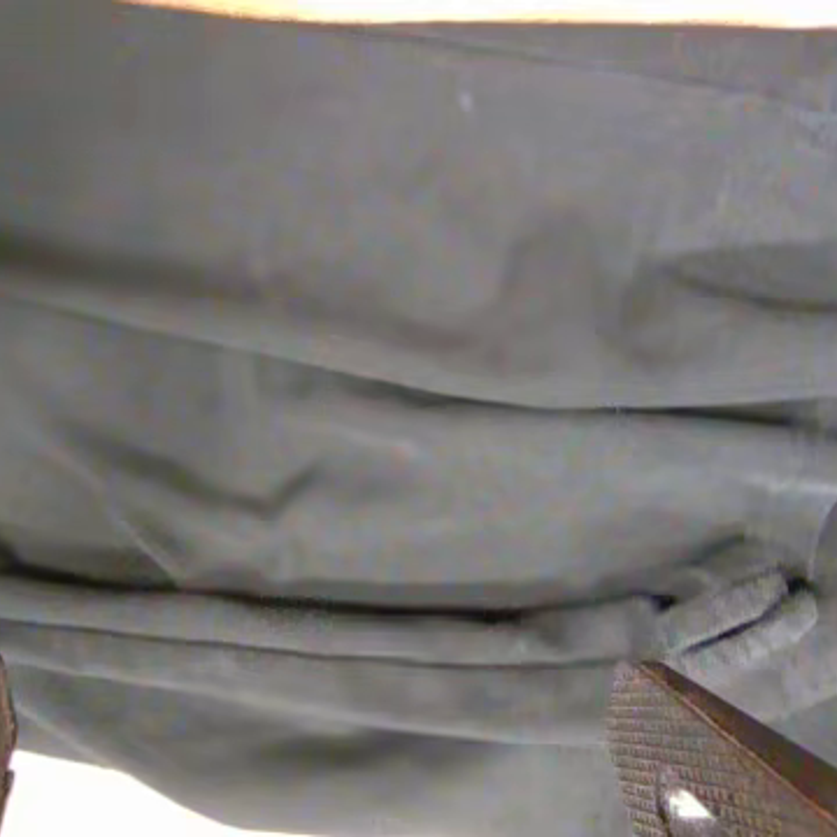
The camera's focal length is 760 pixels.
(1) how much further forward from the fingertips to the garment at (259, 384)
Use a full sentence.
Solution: The along-axis distance from the fingertips to the garment at (259, 384) works out to 0.173 metres.
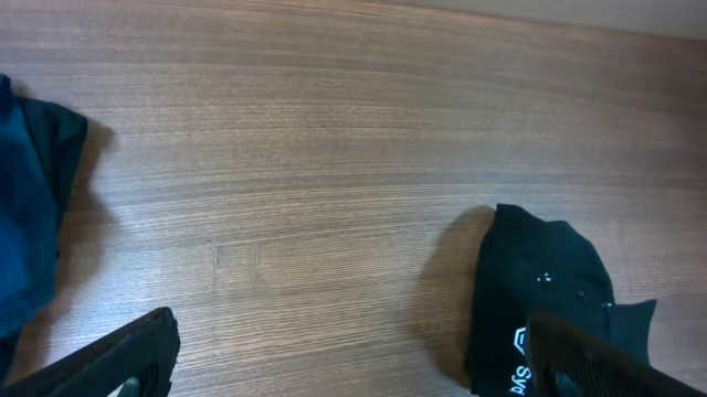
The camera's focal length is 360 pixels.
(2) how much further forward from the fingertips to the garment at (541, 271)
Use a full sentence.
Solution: The along-axis distance from the fingertips to the garment at (541, 271) works out to 0.194 metres.
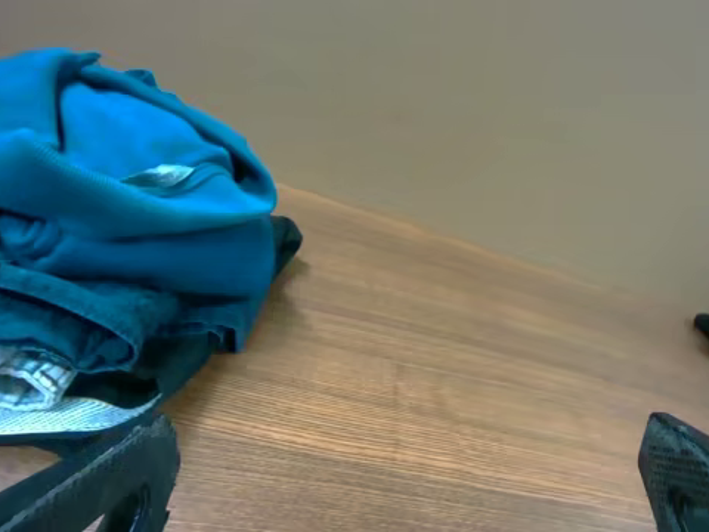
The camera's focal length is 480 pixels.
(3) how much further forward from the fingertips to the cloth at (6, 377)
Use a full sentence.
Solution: The along-axis distance from the fingertips to the cloth at (6, 377) works out to 0.099 metres.
